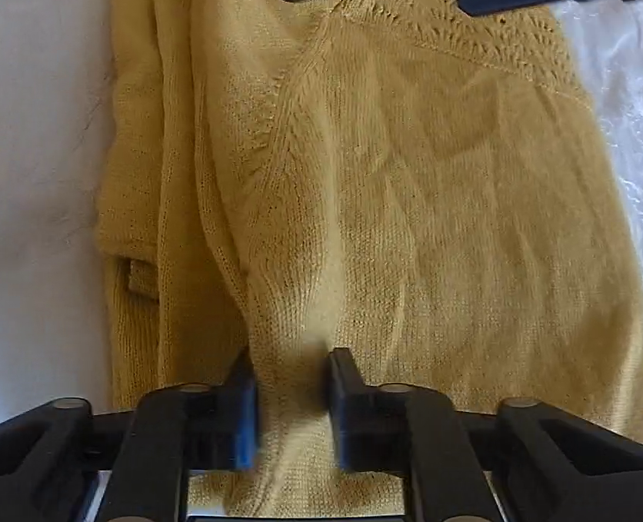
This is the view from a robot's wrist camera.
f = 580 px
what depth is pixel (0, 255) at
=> Roughly 6.0 inches from the viewpoint.
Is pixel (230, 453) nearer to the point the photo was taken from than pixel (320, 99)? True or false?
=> True.
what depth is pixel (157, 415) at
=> Pixel (157, 415) sits about 3.6 inches away.
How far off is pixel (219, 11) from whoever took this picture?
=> Approximately 6.7 inches.
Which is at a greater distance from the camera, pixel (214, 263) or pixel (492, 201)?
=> I think pixel (492, 201).
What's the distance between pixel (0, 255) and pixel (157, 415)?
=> About 3.7 inches apart.
